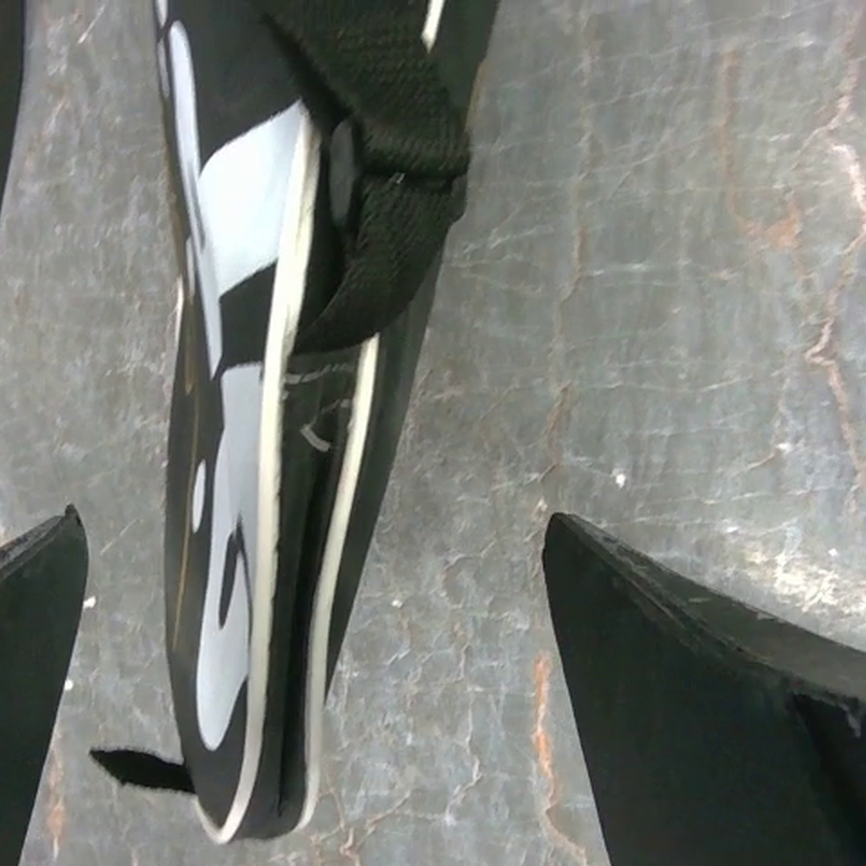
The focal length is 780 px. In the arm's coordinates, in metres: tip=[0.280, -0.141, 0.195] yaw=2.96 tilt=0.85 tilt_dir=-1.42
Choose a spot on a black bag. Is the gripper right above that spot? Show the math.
Black bag: pixel (316, 85)
Where the gripper would land: (316, 532)
Offset right in the image ≈ 0.011 m
Offset up in the image ≈ 0.072 m
Image right, in the arm's axes = (cos(yaw), sin(yaw)) = (cos(2.96), sin(2.96)) = (-0.984, 0.181)
Image up, in the arm's axes = (-sin(yaw), cos(yaw)) = (-0.181, -0.984)
Move = offset right × image right + offset up × image up = 0.011 × (-0.984, 0.181) + 0.072 × (-0.181, -0.984) = (-0.024, -0.069) m
New position = tip + move = (0.280, -0.141) + (-0.024, -0.069) = (0.256, -0.210) m
Distance to move = √((-0.024)² + (-0.069)²) = 0.073 m
Lined up (within 0.02 m)? 0.073 ≥ 0.02, so no
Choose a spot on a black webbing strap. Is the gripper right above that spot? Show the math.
Black webbing strap: pixel (2, 94)
Where the gripper would land: (316, 532)
Offset right in the image ≈ -0.225 m
Offset up in the image ≈ 0.161 m
Image right, in the arm's axes = (cos(yaw), sin(yaw)) = (cos(2.96), sin(2.96)) = (-0.984, 0.181)
Image up, in the arm's axes = (-sin(yaw), cos(yaw)) = (-0.181, -0.984)
Move = offset right × image right + offset up × image up = -0.225 × (-0.984, 0.181) + 0.161 × (-0.181, -0.984) = (0.192, -0.199) m
New position = tip + move = (0.280, -0.141) + (0.192, -0.199) = (0.472, -0.340) m
Distance to move = √(0.192² + (-0.199)²) = 0.277 m
Lined up (within 0.02 m)? 0.277 ≥ 0.02, so no
